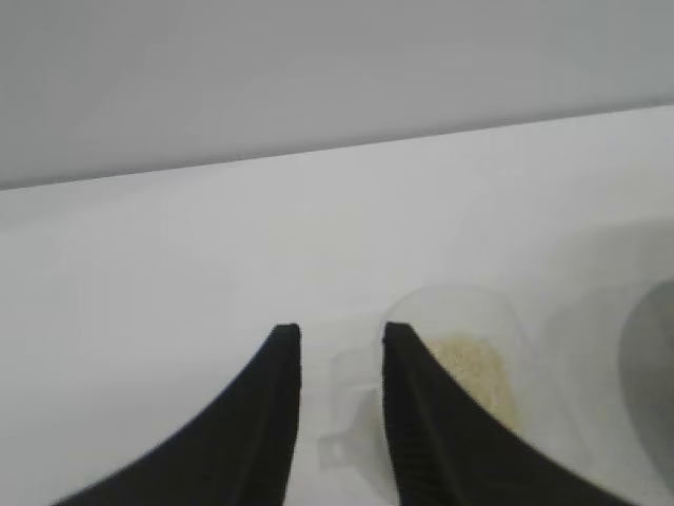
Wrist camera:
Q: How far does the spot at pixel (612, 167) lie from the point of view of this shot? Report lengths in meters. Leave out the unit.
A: 0.43
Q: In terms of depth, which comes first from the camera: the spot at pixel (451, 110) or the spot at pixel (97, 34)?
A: spot at pixel (97, 34)
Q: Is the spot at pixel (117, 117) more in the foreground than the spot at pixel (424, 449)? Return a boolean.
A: False
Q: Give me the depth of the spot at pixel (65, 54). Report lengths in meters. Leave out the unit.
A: 0.39
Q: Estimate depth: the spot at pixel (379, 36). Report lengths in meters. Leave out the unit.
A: 0.42
